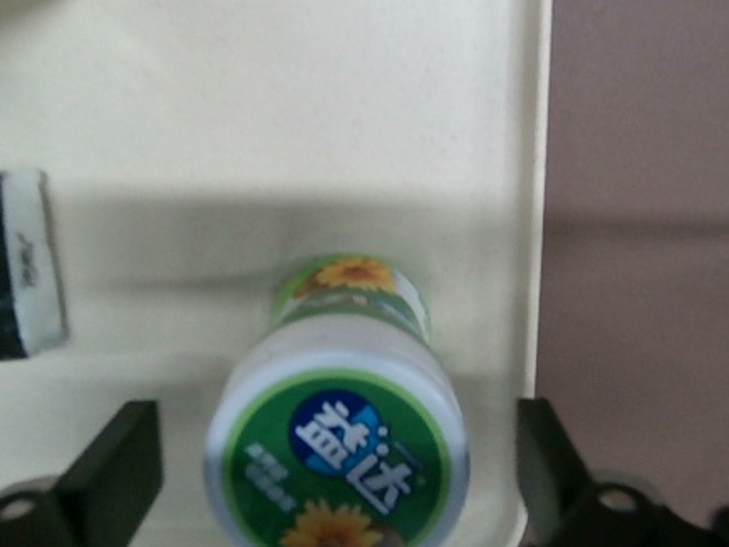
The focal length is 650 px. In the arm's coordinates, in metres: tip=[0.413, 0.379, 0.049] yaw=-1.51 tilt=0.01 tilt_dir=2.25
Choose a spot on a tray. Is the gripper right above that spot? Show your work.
Tray: pixel (322, 81)
Going straight down, the gripper lands at: (343, 409)
Gap right in the picture ~ -0.008 m
Gap up in the picture ~ 0.080 m
Picture right, in the arm's axes = (cos(yaw), sin(yaw)) = (cos(-1.51), sin(-1.51)) = (0.061, -0.998)
Picture up, in the arm's axes = (-sin(yaw), cos(yaw)) = (0.998, 0.061)
Move = gap right * picture right + gap up * picture up = -0.008 * (0.061, -0.998) + 0.080 * (0.998, 0.061) = (0.079, 0.013) m
New position = tip + move = (0.413, 0.379) + (0.079, 0.013) = (0.492, 0.392) m
Distance to move = sqrt(0.079**2 + 0.013**2) = 0.080 m
Lined up (within 0.02 m)? 0.080 >= 0.02, so no
